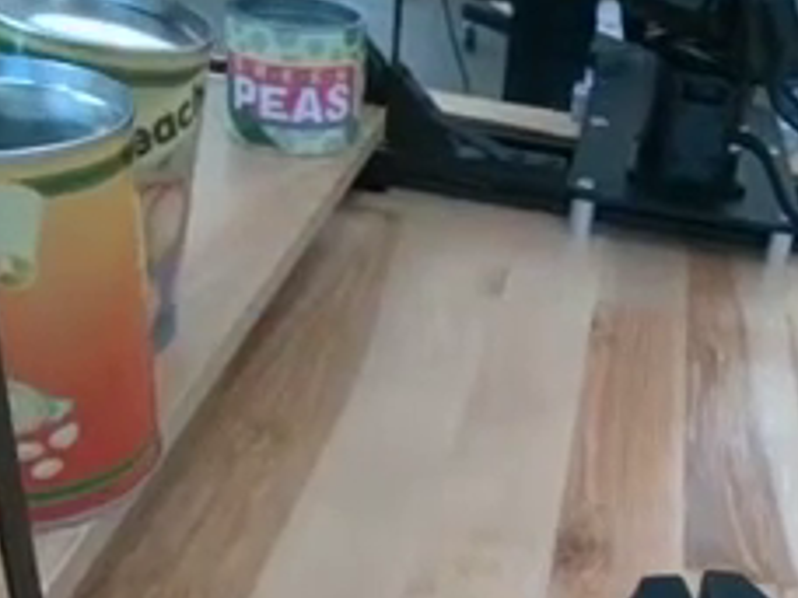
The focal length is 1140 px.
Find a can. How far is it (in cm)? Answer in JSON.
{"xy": [292, 29], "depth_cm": 48.9}
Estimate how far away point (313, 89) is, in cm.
50.1
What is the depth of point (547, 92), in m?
0.976
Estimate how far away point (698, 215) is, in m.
0.603
